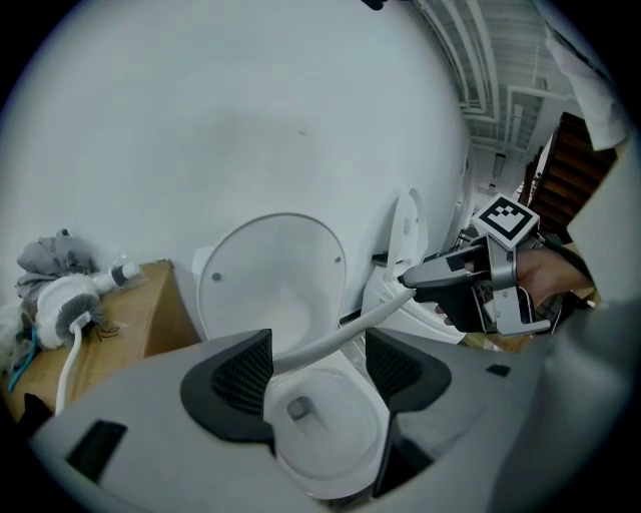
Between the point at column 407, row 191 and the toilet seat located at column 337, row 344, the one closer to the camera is the toilet seat located at column 337, row 344.
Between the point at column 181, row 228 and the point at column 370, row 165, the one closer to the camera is the point at column 181, row 228.
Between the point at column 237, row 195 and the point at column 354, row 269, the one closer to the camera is the point at column 237, row 195.
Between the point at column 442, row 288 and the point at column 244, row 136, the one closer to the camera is the point at column 442, row 288.
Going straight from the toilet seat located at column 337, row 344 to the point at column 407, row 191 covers 92.3 centimetres.
